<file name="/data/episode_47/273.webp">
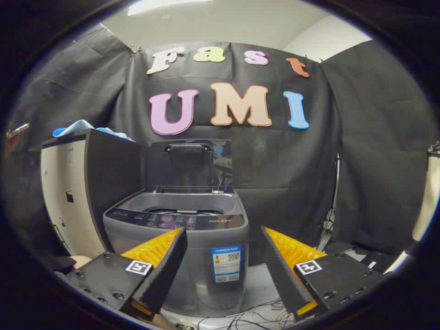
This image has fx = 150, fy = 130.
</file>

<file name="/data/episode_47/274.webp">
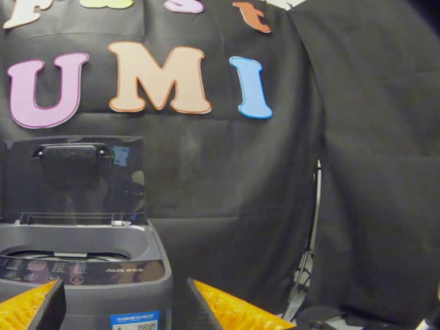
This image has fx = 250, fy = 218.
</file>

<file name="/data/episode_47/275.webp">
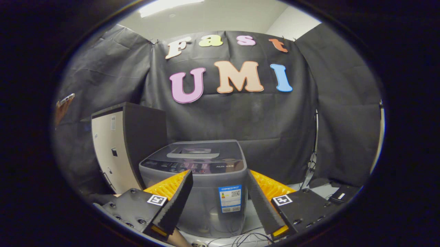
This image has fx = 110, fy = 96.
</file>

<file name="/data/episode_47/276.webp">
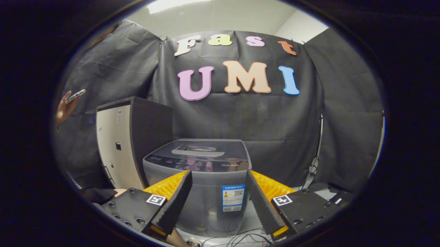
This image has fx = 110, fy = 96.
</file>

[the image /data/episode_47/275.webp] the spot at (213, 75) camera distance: 72.2 cm.
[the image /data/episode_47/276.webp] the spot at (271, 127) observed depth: 74.3 cm.
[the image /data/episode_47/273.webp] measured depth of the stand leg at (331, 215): 91.5 cm.
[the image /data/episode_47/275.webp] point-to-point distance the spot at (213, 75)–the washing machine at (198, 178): 73.7 cm.
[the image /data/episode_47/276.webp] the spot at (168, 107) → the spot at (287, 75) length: 91.1 cm.
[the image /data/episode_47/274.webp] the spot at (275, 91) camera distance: 99.8 cm.
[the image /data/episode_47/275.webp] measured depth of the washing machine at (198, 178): 26.7 cm.
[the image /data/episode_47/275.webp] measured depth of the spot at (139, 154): 32.2 cm.
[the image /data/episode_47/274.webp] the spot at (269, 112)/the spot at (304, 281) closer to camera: The spot at (269, 112).
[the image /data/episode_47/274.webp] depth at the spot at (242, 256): 87.2 cm.
